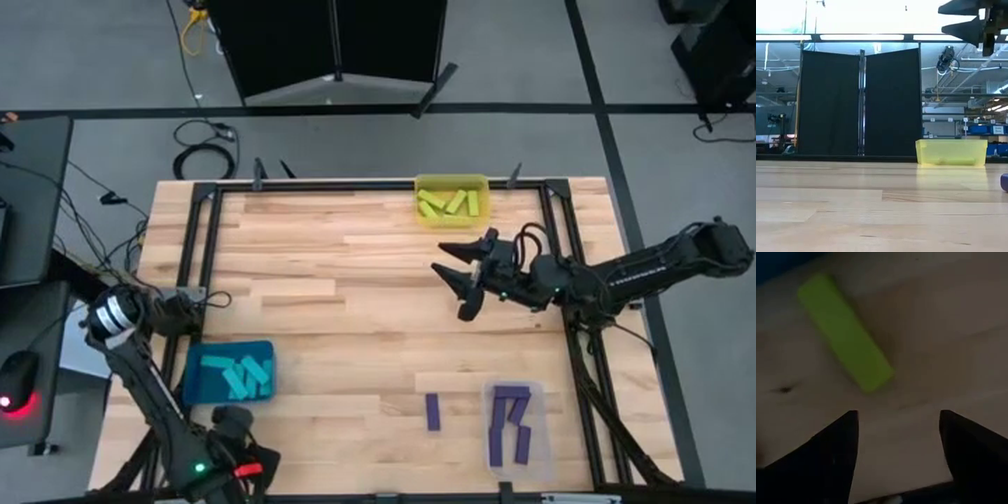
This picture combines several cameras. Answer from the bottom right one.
vertical error from the tool axis to the yellow-green block located at (x=845, y=331), wrist view	1.3 inches up.
the yellow-green block located at (x=845, y=331) approach depth from the fingertips	2.3 inches.
the yellow-green block located at (x=845, y=331) L/R of the fingertips	Left.
